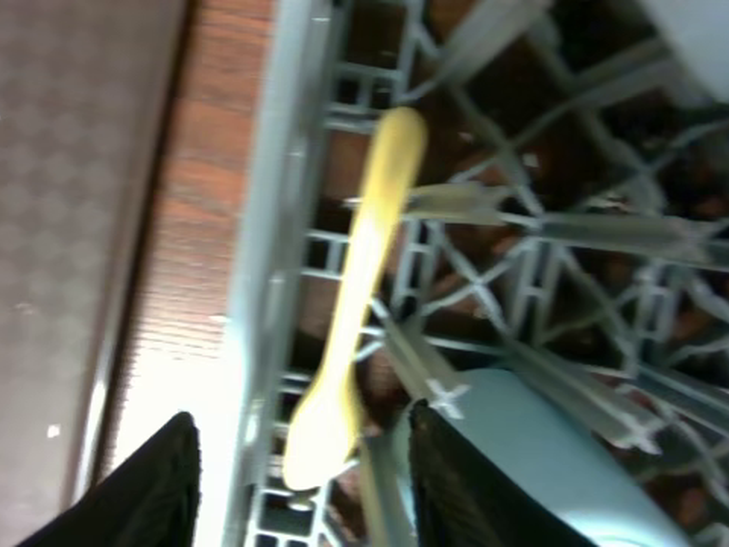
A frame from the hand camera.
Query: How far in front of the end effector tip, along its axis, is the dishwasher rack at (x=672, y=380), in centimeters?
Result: around 8.2 centimetres
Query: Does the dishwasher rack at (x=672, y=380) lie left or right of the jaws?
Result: right
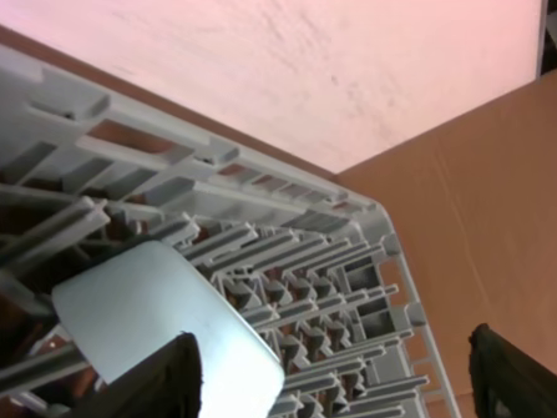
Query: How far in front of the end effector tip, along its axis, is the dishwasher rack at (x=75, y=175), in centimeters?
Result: around 14.5 centimetres
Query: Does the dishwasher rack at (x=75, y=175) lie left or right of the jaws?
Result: left
